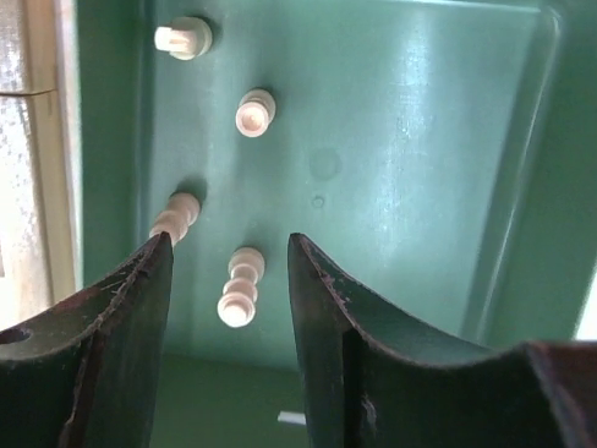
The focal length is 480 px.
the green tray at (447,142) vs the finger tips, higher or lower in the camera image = higher
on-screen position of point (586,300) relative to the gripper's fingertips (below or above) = below
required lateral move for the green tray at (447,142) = right
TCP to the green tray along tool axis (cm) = 6.7
